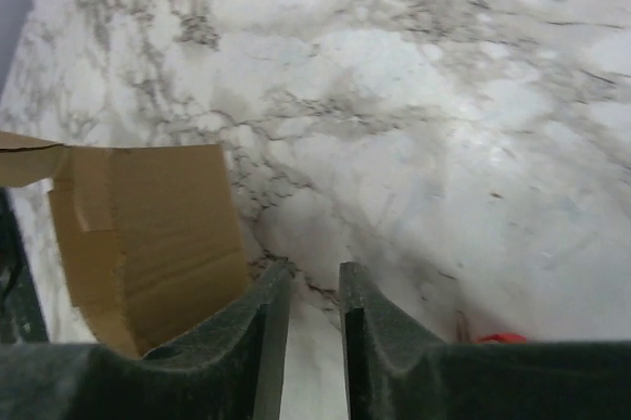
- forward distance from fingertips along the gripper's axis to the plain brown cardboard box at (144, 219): 1.2 in.
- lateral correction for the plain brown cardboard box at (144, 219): Left.
